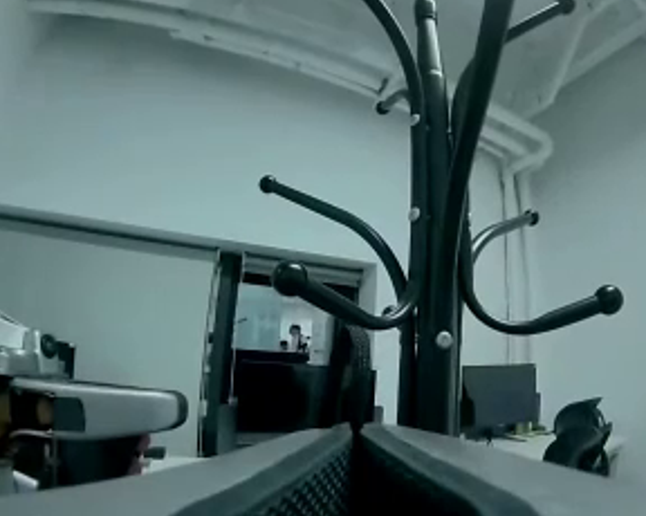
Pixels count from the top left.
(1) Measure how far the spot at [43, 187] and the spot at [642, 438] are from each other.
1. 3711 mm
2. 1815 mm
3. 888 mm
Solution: 1.
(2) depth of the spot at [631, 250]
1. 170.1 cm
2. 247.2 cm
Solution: 1.
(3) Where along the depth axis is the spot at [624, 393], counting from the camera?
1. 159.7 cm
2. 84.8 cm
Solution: 1.
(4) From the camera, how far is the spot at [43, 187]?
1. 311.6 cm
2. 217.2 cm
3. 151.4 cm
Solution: 3.
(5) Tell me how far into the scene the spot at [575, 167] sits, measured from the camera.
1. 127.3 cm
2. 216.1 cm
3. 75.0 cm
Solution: 2.
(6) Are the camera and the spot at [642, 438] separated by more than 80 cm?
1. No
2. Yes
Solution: 2.
